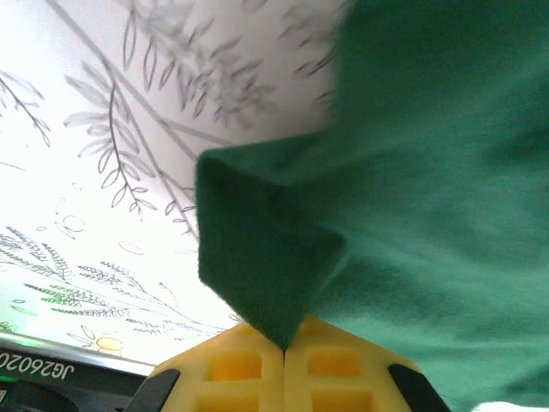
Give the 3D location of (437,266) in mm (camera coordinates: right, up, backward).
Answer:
(53, -20, -110)

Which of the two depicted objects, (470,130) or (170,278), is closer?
(470,130)

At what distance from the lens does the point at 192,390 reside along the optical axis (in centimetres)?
5.7

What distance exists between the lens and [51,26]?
62 mm

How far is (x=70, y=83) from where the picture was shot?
0.07 m

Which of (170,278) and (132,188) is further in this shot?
(170,278)

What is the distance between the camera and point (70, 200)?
0.09 meters

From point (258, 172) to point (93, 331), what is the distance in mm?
100

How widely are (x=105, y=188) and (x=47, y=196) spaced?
16 millimetres

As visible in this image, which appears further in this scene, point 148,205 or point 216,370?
point 148,205

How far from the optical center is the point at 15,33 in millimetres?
62

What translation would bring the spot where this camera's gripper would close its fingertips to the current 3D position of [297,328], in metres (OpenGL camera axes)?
(0.003, 0.006, 0.015)

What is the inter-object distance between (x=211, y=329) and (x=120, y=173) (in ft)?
0.24

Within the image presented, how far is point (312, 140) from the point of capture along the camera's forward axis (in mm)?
79

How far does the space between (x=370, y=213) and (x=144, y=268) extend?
72 millimetres

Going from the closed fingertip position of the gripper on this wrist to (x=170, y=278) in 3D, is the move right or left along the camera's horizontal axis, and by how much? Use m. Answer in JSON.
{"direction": "left", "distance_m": 0.037}

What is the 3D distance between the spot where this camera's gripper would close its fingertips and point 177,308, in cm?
4.7

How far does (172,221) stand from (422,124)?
0.228 feet

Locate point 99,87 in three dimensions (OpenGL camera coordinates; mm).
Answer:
(-37, 25, -69)

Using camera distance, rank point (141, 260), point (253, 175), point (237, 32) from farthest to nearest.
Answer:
1. point (141, 260)
2. point (253, 175)
3. point (237, 32)

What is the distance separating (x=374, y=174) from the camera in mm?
88

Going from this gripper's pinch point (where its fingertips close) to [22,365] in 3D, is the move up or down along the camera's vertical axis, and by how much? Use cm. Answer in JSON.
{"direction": "down", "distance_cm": 3.1}

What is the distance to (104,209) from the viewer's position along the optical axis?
0.09 meters

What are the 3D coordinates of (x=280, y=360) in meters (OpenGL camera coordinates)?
(0.001, -0.031, -0.066)

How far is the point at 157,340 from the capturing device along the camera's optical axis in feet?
0.44

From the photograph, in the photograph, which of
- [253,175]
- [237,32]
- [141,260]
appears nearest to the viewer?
[237,32]
